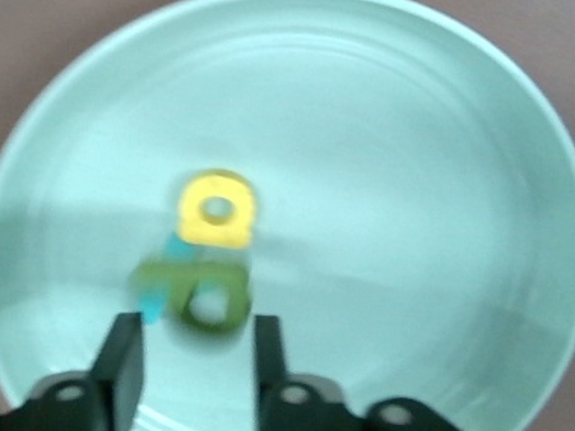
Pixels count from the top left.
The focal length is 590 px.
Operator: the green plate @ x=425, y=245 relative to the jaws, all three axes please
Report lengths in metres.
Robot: right by 0.077 m, up by 0.016 m and forward by 0.046 m
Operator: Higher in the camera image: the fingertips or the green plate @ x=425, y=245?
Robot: the green plate @ x=425, y=245
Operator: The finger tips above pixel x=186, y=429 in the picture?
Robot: yes
